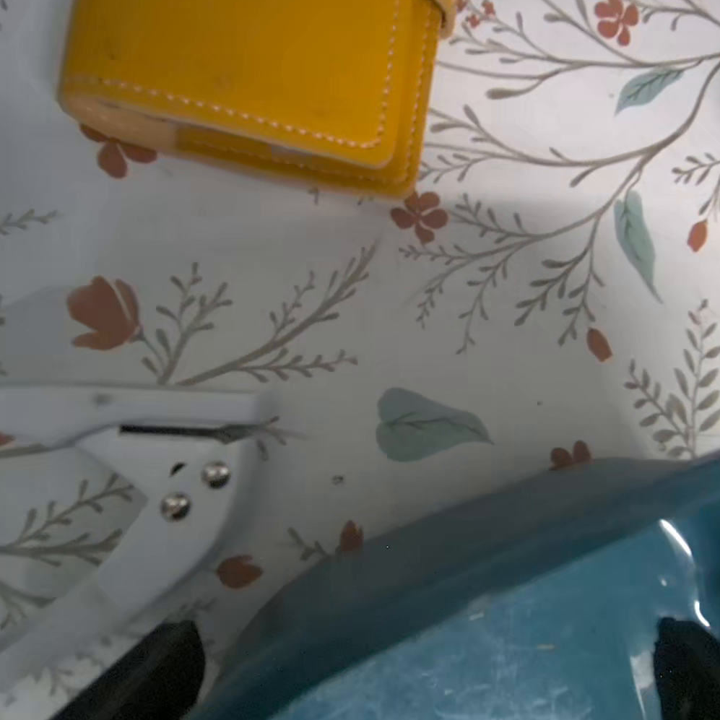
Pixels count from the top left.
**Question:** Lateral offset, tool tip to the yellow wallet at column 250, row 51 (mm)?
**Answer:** 36 mm to the left, more or less.

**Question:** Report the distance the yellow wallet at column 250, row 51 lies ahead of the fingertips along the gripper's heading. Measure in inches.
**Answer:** 2.3 in.

